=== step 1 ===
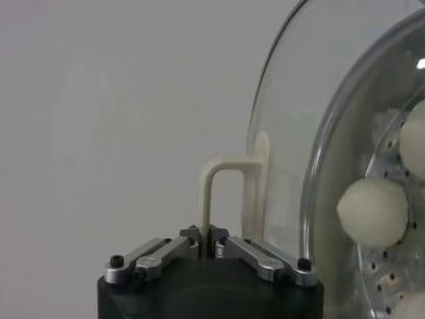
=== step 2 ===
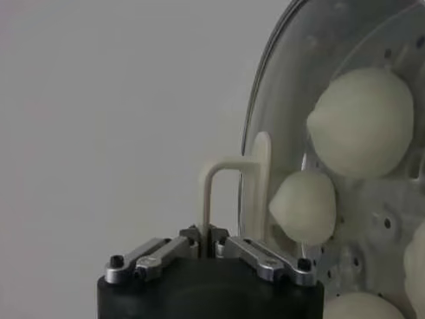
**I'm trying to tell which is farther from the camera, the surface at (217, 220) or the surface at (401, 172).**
surface at (217, 220)

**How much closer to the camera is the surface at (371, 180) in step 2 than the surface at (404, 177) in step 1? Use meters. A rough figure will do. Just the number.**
0.07

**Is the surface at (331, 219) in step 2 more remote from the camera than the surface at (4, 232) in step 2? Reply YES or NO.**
NO

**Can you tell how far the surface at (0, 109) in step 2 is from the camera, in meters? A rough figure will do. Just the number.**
0.47

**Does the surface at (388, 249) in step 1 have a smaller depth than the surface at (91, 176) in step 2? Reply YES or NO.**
YES

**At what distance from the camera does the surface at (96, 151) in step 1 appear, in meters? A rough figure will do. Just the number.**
0.52

